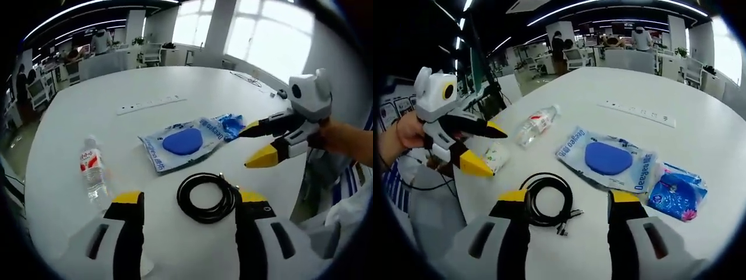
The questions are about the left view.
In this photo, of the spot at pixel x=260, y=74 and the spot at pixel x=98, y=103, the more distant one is the spot at pixel x=260, y=74.
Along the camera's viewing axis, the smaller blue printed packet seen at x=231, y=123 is 0.407m out.
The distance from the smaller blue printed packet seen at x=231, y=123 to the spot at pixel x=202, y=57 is 1.406m.
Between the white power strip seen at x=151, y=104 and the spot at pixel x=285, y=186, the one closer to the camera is the spot at pixel x=285, y=186.
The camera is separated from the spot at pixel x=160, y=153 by 0.278m.
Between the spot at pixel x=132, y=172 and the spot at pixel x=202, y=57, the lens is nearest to the spot at pixel x=132, y=172.
